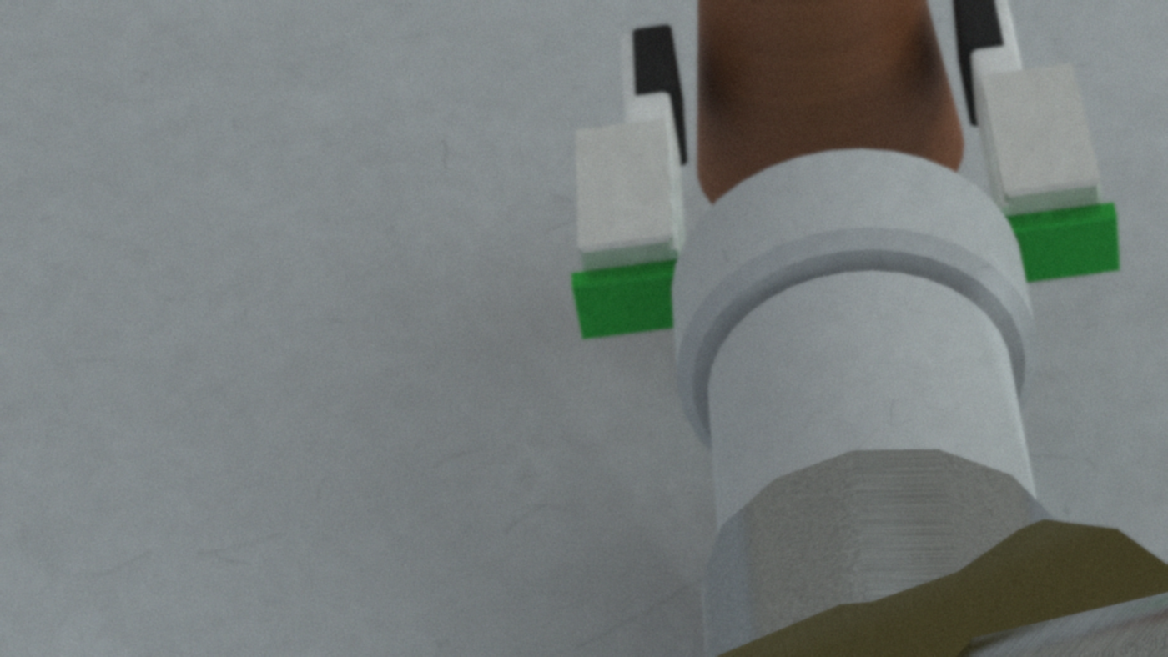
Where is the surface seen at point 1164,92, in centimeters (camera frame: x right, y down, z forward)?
(17.7, -7.2, 90.1)

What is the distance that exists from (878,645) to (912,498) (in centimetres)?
5.0

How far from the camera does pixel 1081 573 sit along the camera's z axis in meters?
0.530

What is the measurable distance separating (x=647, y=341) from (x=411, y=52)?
18.8 cm

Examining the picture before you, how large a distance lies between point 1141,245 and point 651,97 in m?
0.183

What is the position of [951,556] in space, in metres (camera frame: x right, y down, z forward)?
(0.068, 0.042, 0.543)

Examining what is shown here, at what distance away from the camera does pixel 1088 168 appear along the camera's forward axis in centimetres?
65.5

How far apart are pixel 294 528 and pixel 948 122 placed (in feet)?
0.629

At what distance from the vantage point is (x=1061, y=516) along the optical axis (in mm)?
707

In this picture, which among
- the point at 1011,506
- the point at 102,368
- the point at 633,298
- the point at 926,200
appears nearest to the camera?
the point at 1011,506

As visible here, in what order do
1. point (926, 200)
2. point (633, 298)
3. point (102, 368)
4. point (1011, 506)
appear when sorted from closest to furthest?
1. point (1011, 506)
2. point (926, 200)
3. point (633, 298)
4. point (102, 368)

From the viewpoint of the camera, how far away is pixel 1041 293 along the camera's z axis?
2.617ft

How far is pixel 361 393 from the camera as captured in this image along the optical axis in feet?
2.472

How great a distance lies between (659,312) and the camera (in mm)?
666

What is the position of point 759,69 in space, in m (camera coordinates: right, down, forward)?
(0.042, -0.062, 0.711)

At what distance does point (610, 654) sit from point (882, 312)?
11.1 centimetres

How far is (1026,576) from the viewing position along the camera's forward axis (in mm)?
529

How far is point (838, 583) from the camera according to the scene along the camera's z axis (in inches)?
21.31

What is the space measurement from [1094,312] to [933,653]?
0.295 m

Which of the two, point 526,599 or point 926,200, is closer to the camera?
point 926,200

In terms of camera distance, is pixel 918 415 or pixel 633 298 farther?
pixel 633 298

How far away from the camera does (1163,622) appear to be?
0.472 meters

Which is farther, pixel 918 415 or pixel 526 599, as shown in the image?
pixel 526 599
